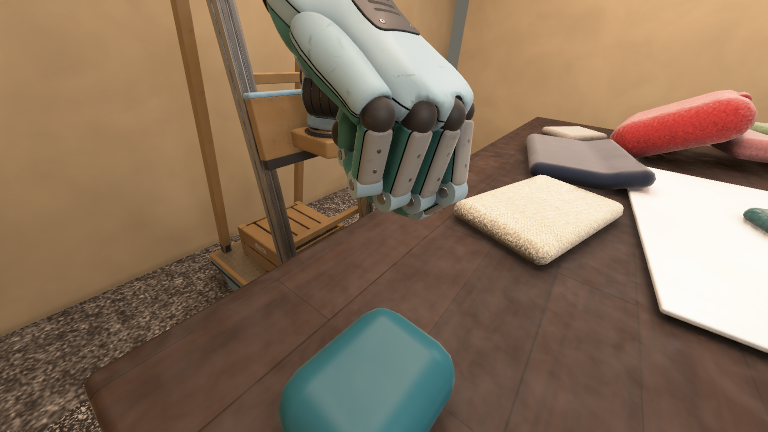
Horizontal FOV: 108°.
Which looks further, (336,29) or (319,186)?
(319,186)

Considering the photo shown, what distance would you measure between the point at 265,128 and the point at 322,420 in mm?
705

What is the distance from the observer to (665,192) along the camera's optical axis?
90.0 cm

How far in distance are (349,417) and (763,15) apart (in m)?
3.111

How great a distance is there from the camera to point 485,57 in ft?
8.883

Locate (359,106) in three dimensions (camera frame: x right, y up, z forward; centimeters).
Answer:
(-1.0, 4.3, 11.0)

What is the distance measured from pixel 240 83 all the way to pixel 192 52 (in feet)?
0.942

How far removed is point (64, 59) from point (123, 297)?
0.974m

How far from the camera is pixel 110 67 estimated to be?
3.494 ft

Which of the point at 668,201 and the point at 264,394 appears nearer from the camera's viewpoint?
the point at 264,394

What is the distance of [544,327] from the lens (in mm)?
443

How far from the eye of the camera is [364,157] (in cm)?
12.2

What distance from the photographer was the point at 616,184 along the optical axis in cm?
89.8

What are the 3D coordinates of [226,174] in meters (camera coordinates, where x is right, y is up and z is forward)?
(-0.880, 0.232, 1.565)

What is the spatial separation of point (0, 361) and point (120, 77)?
1127mm

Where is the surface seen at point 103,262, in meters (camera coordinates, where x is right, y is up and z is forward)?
(-1.265, -0.210, 1.263)

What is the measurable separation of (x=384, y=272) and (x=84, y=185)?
1.362 m

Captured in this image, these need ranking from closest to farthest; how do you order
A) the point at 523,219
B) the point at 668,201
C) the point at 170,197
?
the point at 523,219, the point at 668,201, the point at 170,197

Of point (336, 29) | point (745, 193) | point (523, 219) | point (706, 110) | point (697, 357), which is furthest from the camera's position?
point (706, 110)

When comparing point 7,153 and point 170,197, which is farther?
point 170,197

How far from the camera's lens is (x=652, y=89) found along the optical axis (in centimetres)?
211.6

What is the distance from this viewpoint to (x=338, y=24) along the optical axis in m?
0.123

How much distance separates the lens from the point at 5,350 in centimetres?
104.6
